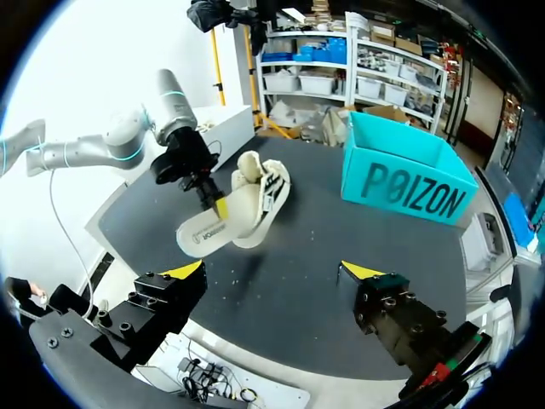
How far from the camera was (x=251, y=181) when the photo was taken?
39.1 centimetres

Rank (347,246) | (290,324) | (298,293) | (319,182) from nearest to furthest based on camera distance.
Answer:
(290,324), (298,293), (347,246), (319,182)

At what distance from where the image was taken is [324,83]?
1762mm

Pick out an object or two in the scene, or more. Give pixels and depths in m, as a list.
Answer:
- shoe (269, 201): 0.385 m

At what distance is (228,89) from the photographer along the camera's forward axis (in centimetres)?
199.2

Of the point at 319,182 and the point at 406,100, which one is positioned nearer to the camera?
the point at 319,182

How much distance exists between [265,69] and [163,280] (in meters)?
2.754

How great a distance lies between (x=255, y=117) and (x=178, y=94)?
2160 millimetres

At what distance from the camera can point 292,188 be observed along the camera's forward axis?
0.486 meters

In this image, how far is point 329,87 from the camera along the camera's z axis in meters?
1.781

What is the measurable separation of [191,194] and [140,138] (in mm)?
249

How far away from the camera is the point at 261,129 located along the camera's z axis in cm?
244.7

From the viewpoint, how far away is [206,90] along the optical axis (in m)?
1.688

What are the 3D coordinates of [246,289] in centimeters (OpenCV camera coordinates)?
(-5.0, 15.9, 30.2)

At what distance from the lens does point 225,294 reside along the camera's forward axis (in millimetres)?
295

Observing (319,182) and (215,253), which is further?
(319,182)

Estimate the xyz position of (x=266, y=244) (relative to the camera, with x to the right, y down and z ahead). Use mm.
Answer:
(-14, 88, 369)

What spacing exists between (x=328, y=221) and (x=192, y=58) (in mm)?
2070
